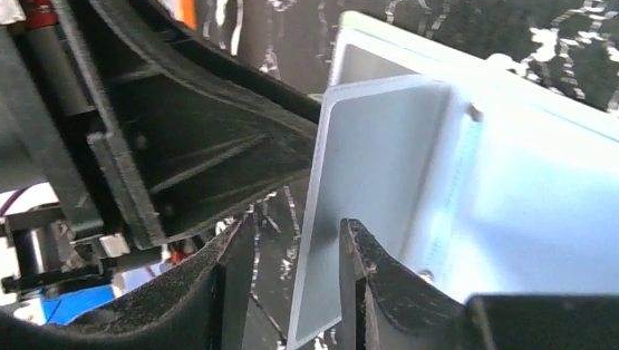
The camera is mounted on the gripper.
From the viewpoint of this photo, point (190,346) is 7.9 cm away.
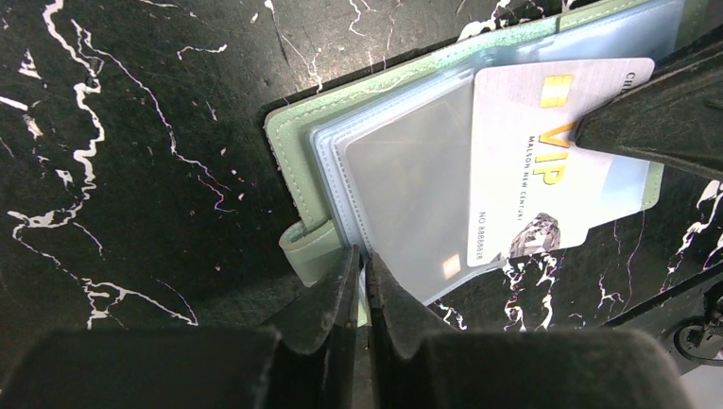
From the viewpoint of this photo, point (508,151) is 14.7 cm away.
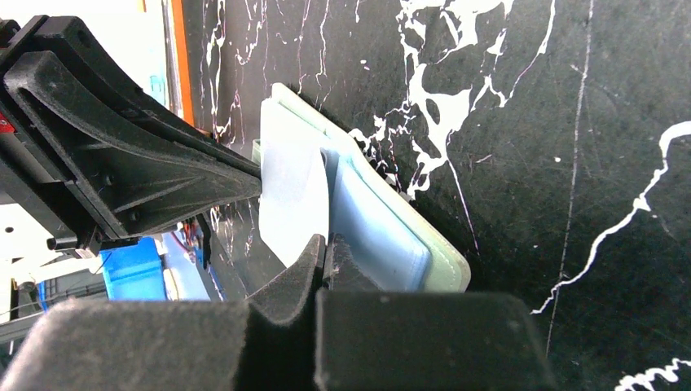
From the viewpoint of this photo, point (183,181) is 19.1 cm away.
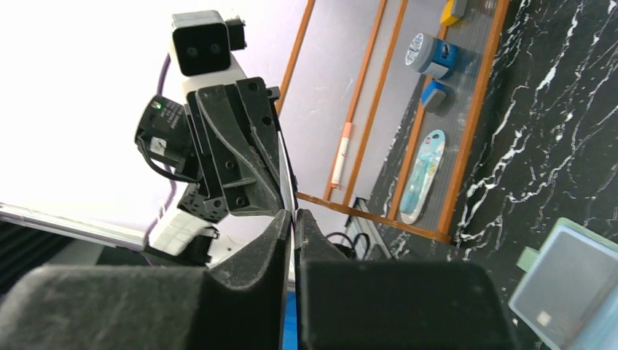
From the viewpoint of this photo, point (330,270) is 3.3 cm away.
